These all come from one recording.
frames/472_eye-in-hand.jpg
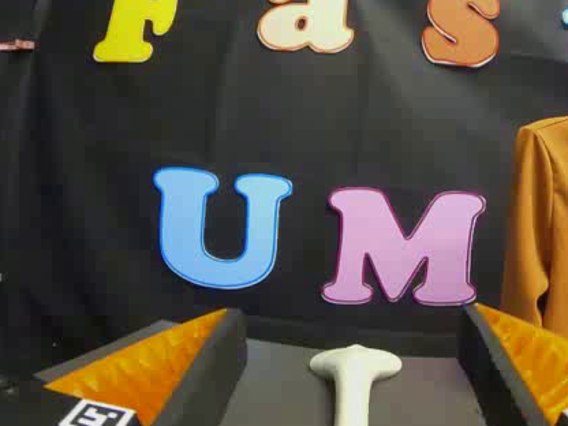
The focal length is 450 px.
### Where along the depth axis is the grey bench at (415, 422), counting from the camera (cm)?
44.7 centimetres

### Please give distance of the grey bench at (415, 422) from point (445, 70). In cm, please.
86.5 centimetres

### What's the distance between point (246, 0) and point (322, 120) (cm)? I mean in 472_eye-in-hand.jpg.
41.5 centimetres

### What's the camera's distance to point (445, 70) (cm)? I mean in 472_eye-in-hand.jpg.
94.6 centimetres

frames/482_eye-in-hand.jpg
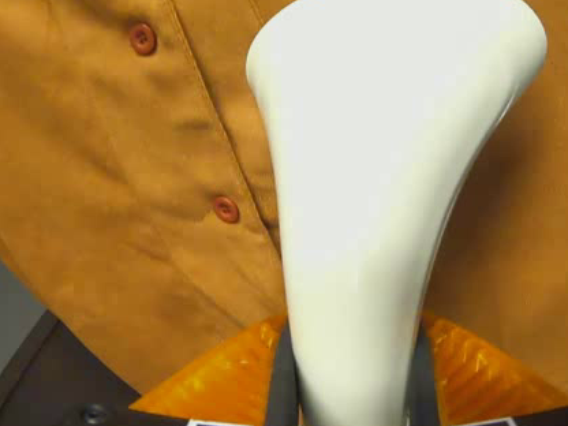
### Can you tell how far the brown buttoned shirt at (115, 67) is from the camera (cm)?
19.2 centimetres

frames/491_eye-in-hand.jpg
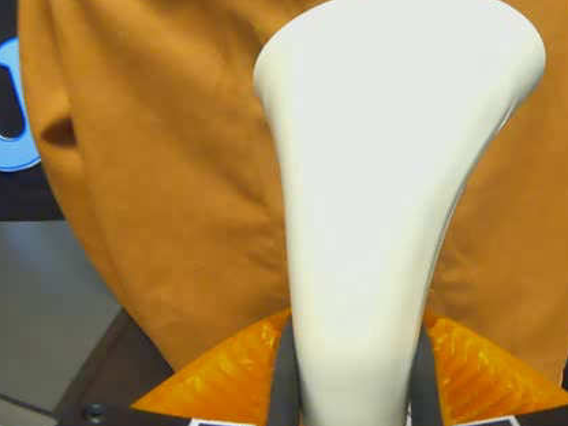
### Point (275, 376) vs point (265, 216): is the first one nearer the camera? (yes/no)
yes

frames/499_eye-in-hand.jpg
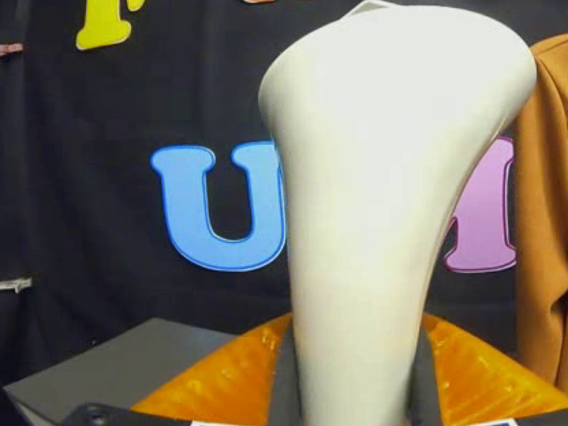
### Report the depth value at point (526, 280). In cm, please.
30.7 centimetres

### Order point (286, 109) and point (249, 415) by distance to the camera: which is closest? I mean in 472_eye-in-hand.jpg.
point (249, 415)

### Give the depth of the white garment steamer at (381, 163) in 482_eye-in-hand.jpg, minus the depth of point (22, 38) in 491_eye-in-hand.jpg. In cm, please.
-16.8 centimetres

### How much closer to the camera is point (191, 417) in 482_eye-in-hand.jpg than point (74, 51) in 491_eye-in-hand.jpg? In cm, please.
18.2 centimetres

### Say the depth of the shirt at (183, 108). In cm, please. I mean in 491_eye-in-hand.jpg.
28.2 centimetres

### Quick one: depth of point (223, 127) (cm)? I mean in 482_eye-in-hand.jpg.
19.5 centimetres

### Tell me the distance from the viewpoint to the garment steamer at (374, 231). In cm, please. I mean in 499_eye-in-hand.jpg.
11.8 centimetres

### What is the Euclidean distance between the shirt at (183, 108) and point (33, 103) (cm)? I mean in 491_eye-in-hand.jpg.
12.8 centimetres

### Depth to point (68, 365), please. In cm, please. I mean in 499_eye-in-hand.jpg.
52.7 centimetres

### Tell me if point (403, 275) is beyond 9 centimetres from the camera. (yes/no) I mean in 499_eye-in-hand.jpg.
yes

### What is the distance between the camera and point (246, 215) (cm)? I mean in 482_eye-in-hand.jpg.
21.7 centimetres

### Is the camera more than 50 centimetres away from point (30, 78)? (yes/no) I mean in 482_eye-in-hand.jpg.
no

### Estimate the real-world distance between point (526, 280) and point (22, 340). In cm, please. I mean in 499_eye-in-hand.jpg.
133.8 centimetres

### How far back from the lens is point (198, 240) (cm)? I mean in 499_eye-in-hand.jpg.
97.7 centimetres

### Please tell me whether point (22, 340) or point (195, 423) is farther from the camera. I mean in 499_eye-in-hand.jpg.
point (22, 340)

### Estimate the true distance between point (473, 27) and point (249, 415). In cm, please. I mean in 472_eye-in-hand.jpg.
104.4 centimetres

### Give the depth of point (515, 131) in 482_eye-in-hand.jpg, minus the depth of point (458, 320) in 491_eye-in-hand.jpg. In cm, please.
-14.2 centimetres

